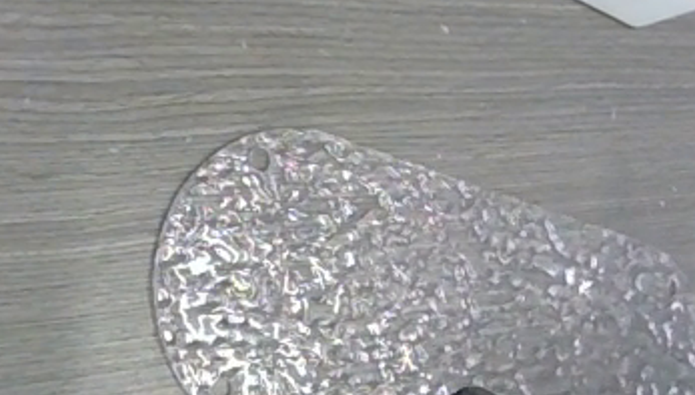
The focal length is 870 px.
point x=671, y=317 z distance from camera: 0.444 m
nearer of point x=611, y=369 and point x=397, y=131: Point x=397, y=131
point x=593, y=9 / point x=671, y=317 distance: 0.151 m
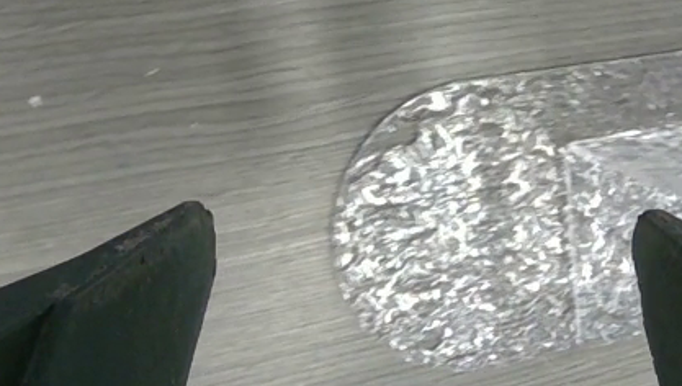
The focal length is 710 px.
point x=406, y=192 z distance from camera: 0.267 m
nearer of point x=144, y=5 and point x=673, y=36: Point x=144, y=5
point x=444, y=298 / point x=673, y=36 distance: 0.142 m
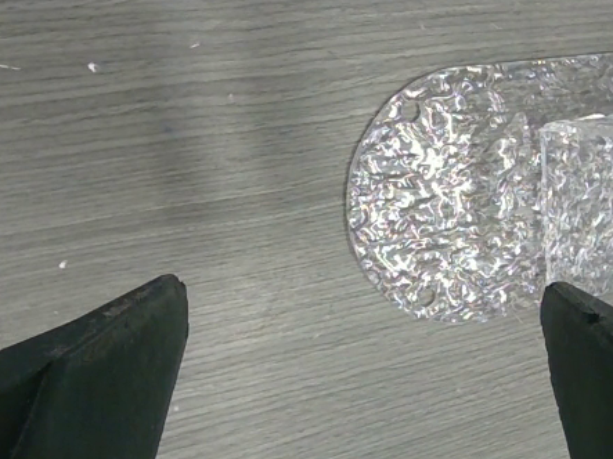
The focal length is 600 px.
point x=569, y=11 z distance from camera: 0.259 m
nearer of point x=31, y=447 and point x=280, y=198: Point x=31, y=447
point x=204, y=217 / point x=335, y=162 distance: 0.058 m
